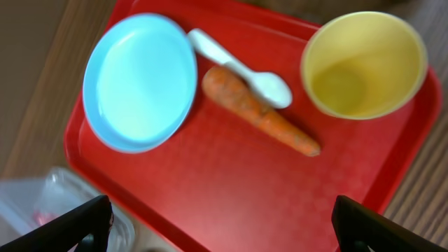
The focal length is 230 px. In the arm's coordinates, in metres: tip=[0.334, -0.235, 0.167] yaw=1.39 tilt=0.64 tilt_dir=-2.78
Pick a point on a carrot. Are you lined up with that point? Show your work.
Carrot: at (225, 88)
Spot straight below the gripper: (278, 169)
Gap right in the picture ≈ -0.049 m
Gap up in the picture ≈ 0.086 m
Picture right, in the arm's axes = (cos(yaw), sin(yaw)) = (cos(1.39), sin(1.39)) = (0.180, 0.984)
Picture up, in the arm's axes = (-sin(yaw), cos(yaw)) = (-0.984, 0.180)
Move = gap right · picture right + gap up · picture up = -0.049 · (0.180, 0.984) + 0.086 · (-0.984, 0.180) = (-0.093, -0.033) m
Target = tip + move = (0.334, -0.235) + (-0.093, -0.033) = (0.241, -0.268) m
Distance to move = √((-0.093)² + (-0.033)²) = 0.099 m
Lined up (within 0.02 m)? 0.099 ≥ 0.02, so no
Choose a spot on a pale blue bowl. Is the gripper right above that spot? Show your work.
Pale blue bowl: at (138, 87)
Spot straight below the gripper: (278, 169)
Gap right in the picture ≈ -0.189 m
Gap up in the picture ≈ 0.105 m
Picture right, in the arm's axes = (cos(yaw), sin(yaw)) = (cos(1.39), sin(1.39)) = (0.180, 0.984)
Picture up, in the arm's axes = (-sin(yaw), cos(yaw)) = (-0.984, 0.180)
Move = gap right · picture right + gap up · picture up = -0.189 · (0.180, 0.984) + 0.105 · (-0.984, 0.180) = (-0.137, -0.167) m
Target = tip + move = (0.334, -0.235) + (-0.137, -0.167) = (0.197, -0.402) m
Distance to move = √((-0.137)² + (-0.167)²) = 0.216 m
Lined up (within 0.02 m)? 0.216 ≥ 0.02, so no
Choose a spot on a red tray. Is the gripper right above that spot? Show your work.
Red tray: at (229, 192)
Spot straight below the gripper: (278, 169)
Gap right in the picture ≈ -0.057 m
Gap up in the picture ≈ -0.031 m
Picture right, in the arm's axes = (cos(yaw), sin(yaw)) = (cos(1.39), sin(1.39)) = (0.180, 0.984)
Picture up, in the arm's axes = (-sin(yaw), cos(yaw)) = (-0.984, 0.180)
Move = gap right · picture right + gap up · picture up = -0.057 · (0.180, 0.984) + (-0.031) · (-0.984, 0.180) = (0.020, -0.062) m
Target = tip + move = (0.334, -0.235) + (0.020, -0.062) = (0.354, -0.297) m
Distance to move = √(0.020² + (-0.062)²) = 0.065 m
Lined up (within 0.02 m)? 0.065 ≥ 0.02, so no
